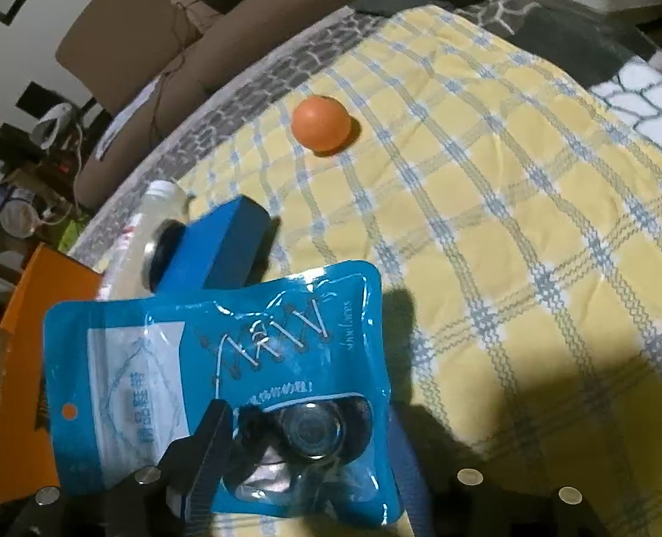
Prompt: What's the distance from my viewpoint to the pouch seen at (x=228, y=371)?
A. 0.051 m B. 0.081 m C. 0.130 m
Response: C. 0.130 m

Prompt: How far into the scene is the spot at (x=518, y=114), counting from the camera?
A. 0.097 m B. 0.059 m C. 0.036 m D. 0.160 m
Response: D. 0.160 m

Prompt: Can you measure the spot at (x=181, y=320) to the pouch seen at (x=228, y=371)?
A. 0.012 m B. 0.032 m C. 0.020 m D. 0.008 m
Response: B. 0.032 m

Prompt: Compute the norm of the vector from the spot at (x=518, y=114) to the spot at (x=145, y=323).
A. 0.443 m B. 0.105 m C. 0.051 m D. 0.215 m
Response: D. 0.215 m

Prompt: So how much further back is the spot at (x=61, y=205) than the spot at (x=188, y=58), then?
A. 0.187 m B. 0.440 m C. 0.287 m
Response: A. 0.187 m

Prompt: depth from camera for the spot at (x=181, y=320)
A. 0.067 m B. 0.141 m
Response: B. 0.141 m

